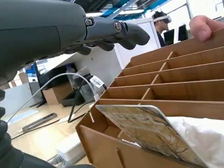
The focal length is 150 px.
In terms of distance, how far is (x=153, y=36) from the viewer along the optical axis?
0.584 meters

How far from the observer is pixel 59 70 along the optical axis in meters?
1.061

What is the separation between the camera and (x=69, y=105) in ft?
2.744

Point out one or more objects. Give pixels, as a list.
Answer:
- card (146, 131)
- crumpled white wrapper (213, 140)

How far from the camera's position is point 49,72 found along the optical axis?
103.7 centimetres
